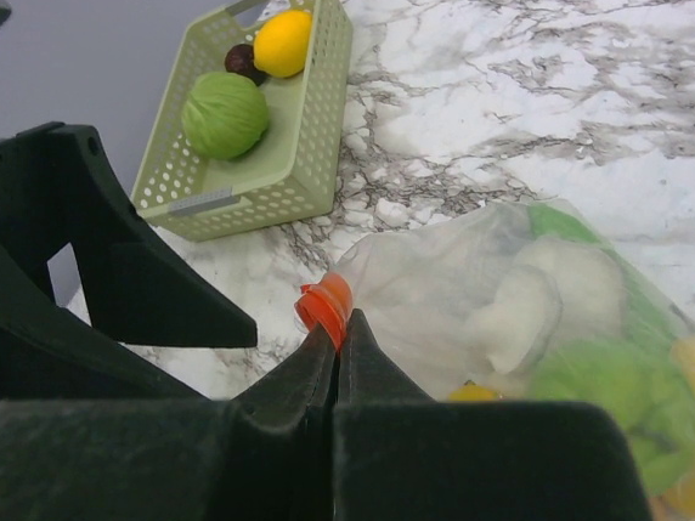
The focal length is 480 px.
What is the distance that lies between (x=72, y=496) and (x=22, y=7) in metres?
0.695

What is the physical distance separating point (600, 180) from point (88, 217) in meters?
0.338

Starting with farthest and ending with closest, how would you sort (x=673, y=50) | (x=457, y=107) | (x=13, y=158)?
1. (x=457, y=107)
2. (x=673, y=50)
3. (x=13, y=158)

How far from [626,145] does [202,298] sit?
0.327 meters

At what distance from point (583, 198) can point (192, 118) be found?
39.3 centimetres

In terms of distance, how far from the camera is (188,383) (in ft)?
1.551

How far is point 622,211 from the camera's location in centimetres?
33.5

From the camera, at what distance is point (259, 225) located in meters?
0.498

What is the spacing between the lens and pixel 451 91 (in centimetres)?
46.0

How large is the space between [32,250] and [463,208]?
0.309 metres

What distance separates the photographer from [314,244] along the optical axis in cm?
46.7

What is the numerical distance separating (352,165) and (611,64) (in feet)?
0.806

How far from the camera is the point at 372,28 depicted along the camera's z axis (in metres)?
0.560

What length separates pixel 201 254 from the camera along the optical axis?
1.782 feet

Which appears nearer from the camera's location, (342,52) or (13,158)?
(13,158)

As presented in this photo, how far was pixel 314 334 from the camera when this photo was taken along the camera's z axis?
119 millimetres

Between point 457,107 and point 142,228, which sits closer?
point 142,228

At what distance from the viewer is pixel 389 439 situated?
32 millimetres

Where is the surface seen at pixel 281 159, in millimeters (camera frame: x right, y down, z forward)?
(-74, -113, 535)

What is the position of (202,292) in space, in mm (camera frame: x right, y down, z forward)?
(-66, 14, 219)

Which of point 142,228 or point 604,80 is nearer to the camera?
point 142,228

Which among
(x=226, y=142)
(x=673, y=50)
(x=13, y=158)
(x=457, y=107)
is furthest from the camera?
(x=226, y=142)

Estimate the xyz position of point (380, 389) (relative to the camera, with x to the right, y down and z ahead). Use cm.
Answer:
(0.6, 2.3, 8.4)
